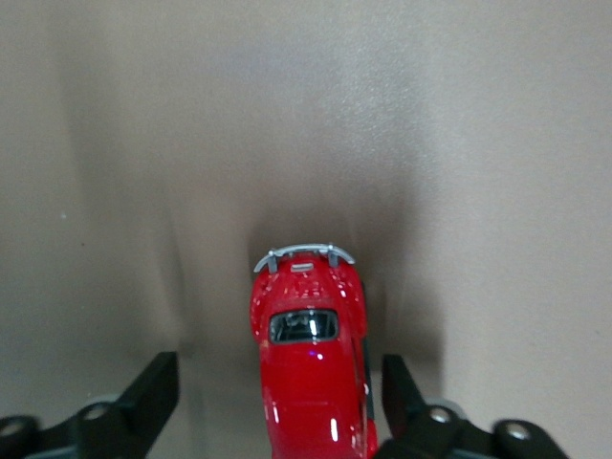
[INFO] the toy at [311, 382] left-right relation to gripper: right
